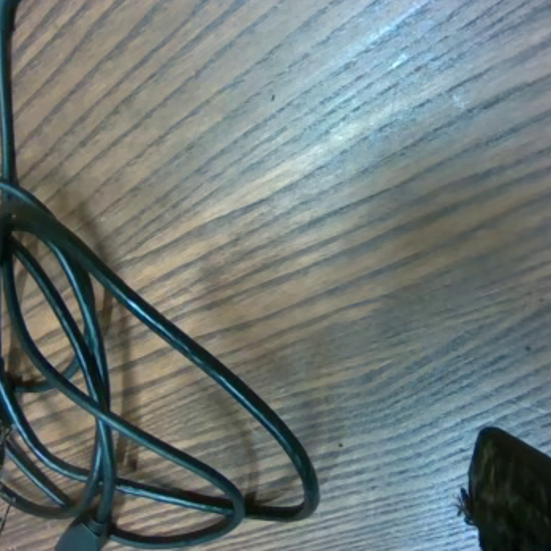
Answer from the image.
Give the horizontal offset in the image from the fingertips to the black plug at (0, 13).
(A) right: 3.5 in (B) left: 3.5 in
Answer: B
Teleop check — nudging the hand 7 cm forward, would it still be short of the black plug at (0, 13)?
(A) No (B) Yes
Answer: B
